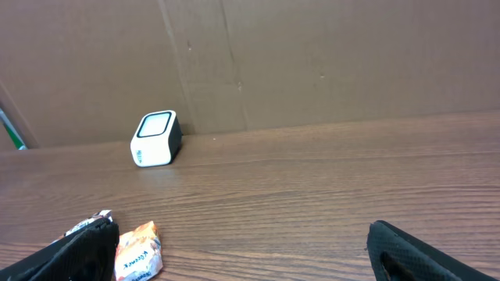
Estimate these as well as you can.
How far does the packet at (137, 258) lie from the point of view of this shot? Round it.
Looks like 30 cm.
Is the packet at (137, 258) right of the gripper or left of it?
The answer is left.
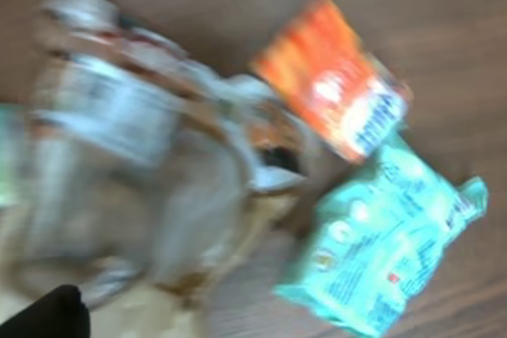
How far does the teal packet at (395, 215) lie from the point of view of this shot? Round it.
Looks like 27 cm.
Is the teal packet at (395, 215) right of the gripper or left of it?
The answer is right.
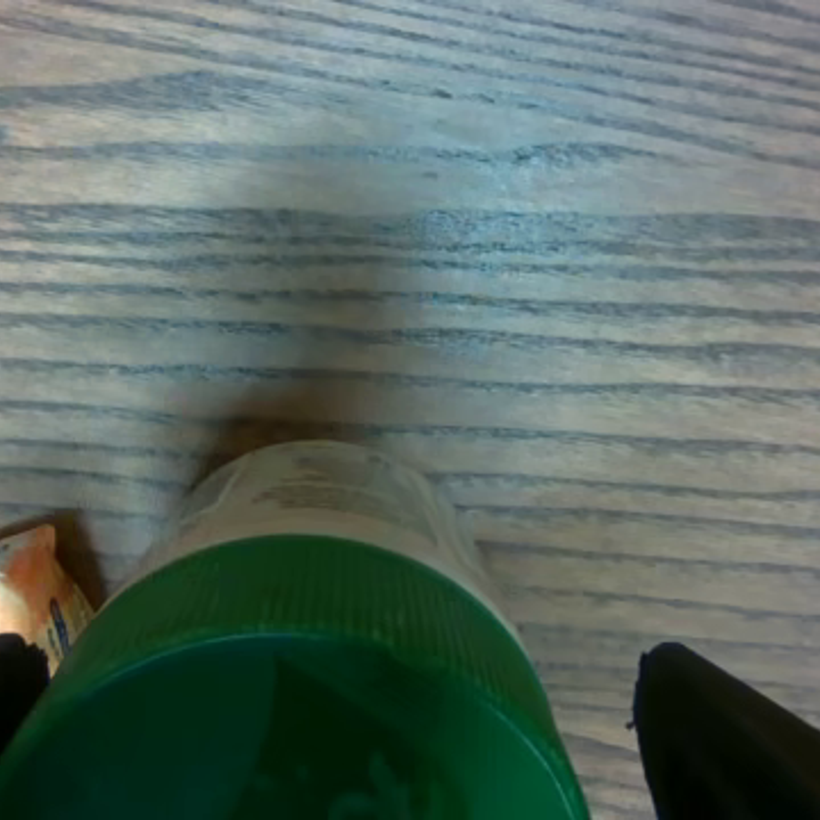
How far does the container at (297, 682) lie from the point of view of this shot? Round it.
Looks like 7 cm.
